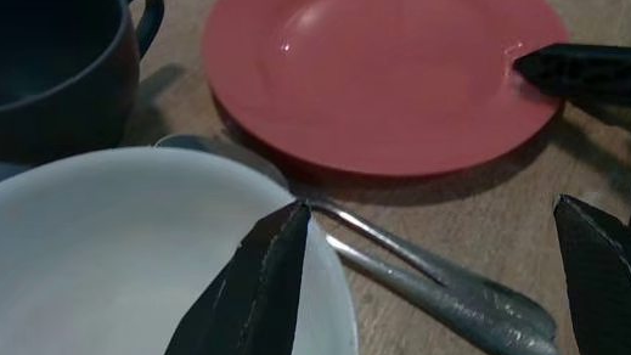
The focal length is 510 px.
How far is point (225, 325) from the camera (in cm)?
7.1
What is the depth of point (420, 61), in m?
0.299
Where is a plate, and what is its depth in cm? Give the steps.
Location: (361, 55)
Endpoints: (203, 36), (513, 70)
Apparent size = sqrt((513 - 203)**2 + (70 - 36)**2) = 312 px
Physical size ~ 17.7 cm
Depth = focal length * physical size / apparent size = 510 * 17.7 / 312 = 28.9 cm
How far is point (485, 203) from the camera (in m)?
0.240
